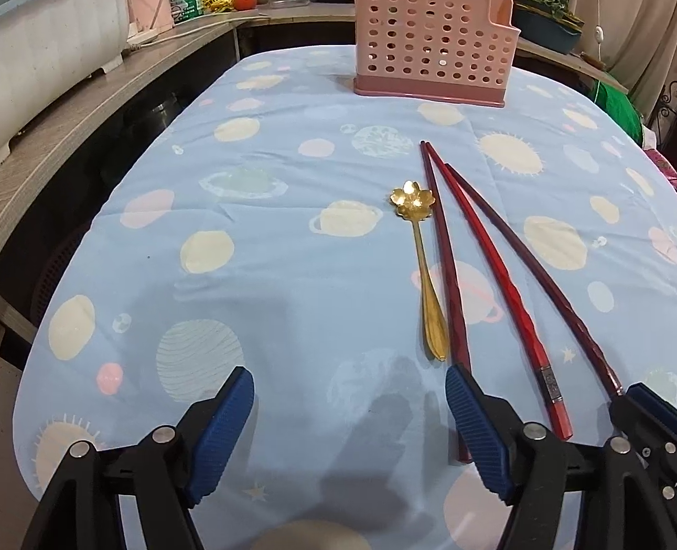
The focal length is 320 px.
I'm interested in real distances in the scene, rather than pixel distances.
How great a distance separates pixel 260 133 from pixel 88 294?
0.196 m

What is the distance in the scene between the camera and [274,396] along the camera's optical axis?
134 mm

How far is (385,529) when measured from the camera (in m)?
0.098

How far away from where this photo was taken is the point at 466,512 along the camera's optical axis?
99 mm

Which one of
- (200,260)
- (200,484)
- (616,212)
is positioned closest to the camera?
(200,484)

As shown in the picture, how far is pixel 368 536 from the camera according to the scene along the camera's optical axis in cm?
9.7

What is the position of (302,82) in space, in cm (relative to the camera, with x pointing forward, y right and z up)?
(34.8, -4.6, 23.9)

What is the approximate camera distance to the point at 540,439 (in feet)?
0.208

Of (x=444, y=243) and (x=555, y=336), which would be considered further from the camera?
(x=444, y=243)

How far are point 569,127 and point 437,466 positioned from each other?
413 millimetres

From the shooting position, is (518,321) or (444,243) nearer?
(518,321)

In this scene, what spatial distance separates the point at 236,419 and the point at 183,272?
0.364ft

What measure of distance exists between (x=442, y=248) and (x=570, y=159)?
21.2 centimetres

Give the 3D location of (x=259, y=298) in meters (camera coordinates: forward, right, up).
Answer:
(0.164, -0.041, -0.012)

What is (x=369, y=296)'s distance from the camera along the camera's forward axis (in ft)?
0.537

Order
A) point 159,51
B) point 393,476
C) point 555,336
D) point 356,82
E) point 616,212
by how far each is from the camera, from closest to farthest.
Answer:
point 393,476
point 555,336
point 616,212
point 356,82
point 159,51

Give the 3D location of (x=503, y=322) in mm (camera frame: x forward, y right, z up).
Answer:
(152, 87, -25)

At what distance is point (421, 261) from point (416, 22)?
0.846 feet

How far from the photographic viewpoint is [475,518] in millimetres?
97

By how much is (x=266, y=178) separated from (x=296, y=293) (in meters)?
0.104

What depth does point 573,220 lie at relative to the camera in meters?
0.198

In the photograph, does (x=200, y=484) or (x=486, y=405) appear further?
(x=486, y=405)

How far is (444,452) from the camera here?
0.117 meters
